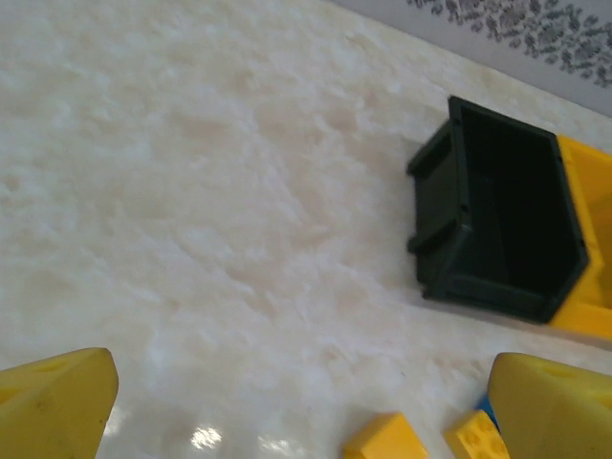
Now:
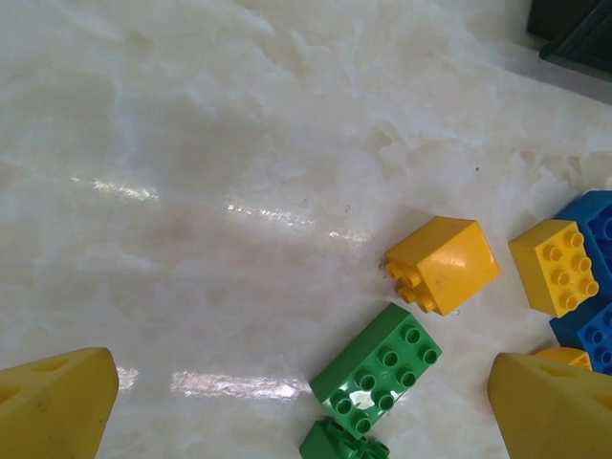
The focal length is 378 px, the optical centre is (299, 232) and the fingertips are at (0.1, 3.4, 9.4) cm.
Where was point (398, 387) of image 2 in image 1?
out of view
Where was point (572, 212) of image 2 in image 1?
[485, 404]
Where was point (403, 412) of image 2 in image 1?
out of view
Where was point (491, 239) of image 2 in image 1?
[425, 431]
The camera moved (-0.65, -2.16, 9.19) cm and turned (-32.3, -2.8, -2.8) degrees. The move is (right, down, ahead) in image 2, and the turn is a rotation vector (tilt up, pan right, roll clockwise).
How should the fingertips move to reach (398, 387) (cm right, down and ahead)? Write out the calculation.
Same point in image 1: out of view, so can't triangulate
Depth by eye: about 19.0 cm
Right of the camera = (x - centre x) * depth / focal length = (398 - 299) * 19.0 / 378 = 5.0 cm
Down from the camera = (y - centre y) * depth / focal length = (387 - 232) * 19.0 / 378 = 7.8 cm
Offset = (right, down, depth) - fingertips = (5.0, 7.8, 19.0) - (0.1, 3.4, 9.4) = (4.9, 4.4, 9.6) cm
Is that point where the fingertips would close? no
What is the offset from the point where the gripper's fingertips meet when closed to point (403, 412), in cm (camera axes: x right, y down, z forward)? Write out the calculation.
Same point in image 1: out of view, so can't triangulate
Depth by eye: about 21.7 cm
Right of the camera = (x - centre x) * depth / focal length = (403 - 299) * 21.7 / 378 = 6.0 cm
Down from the camera = (y - centre y) * depth / focal length = (412 - 232) * 21.7 / 378 = 10.3 cm
Offset = (right, down, depth) - fingertips = (6.0, 10.3, 21.7) - (0.1, 3.4, 9.4) = (5.9, 6.9, 12.3) cm
Is that point where the fingertips would close? no
